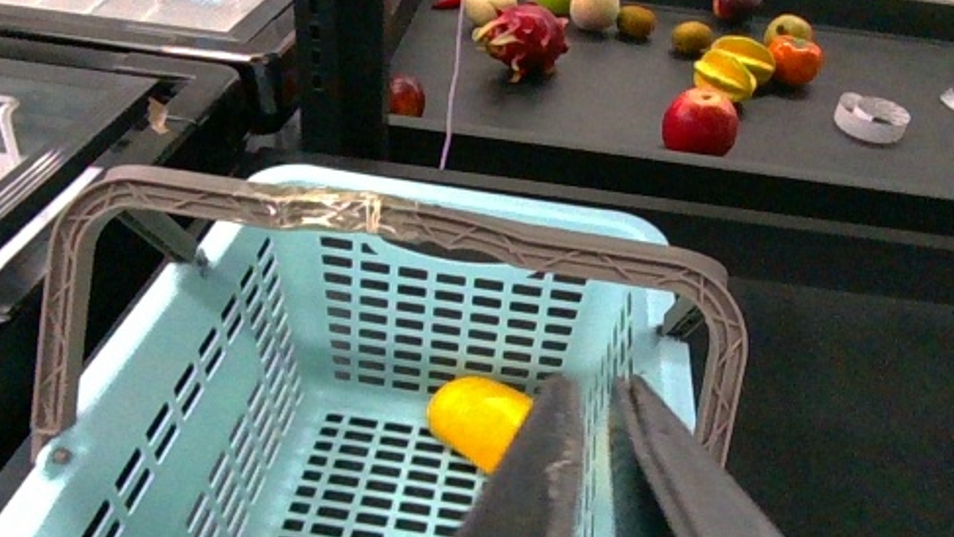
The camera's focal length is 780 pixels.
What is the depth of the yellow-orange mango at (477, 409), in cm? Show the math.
True span ≈ 6.0 cm
Endpoints: (453, 451), (495, 380)
Span in the image = √((495 − 453)² + (451 − 380)²) = 82 px
Depth = focal length × true span / span in the image = 780 × 6.0 / 82 = 57.1 cm
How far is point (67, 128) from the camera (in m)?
0.644
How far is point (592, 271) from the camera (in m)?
0.301
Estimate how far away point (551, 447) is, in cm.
8.5
